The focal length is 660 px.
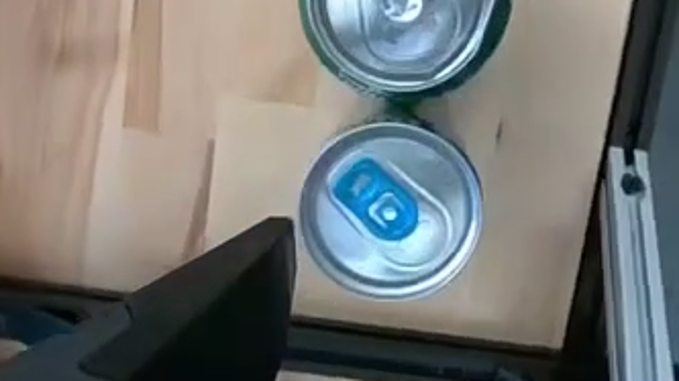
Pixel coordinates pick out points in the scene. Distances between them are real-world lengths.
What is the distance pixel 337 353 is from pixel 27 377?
0.909 ft

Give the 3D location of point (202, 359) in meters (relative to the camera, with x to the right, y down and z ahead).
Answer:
(-0.015, 0.019, 0.080)

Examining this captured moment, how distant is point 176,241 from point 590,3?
22.8 cm

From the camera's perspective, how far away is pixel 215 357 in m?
0.083

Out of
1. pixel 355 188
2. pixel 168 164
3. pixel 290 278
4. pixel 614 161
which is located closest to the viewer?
pixel 290 278

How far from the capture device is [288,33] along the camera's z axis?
30.7cm

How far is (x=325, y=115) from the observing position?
1.033 feet

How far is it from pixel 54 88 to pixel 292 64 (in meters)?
0.112

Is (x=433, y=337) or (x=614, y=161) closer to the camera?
(x=614, y=161)

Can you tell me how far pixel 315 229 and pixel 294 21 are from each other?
0.483 ft

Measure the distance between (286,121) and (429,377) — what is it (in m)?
0.143

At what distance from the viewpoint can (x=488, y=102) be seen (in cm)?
30.3

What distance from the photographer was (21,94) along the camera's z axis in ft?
1.078

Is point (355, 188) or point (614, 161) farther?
point (614, 161)

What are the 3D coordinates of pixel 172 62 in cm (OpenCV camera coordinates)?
(-7.6, -6.0, 31.7)

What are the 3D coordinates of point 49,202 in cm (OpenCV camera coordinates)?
(-13.6, 0.5, 34.1)

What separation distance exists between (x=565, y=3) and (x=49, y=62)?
24.0cm

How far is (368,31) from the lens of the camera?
0.596 ft

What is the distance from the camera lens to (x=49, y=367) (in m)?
0.066

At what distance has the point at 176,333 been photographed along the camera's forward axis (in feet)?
0.241

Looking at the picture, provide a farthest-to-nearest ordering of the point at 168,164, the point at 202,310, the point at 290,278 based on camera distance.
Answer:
the point at 168,164, the point at 290,278, the point at 202,310

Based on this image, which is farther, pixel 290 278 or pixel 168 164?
pixel 168 164

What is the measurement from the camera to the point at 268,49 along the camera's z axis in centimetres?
31.0
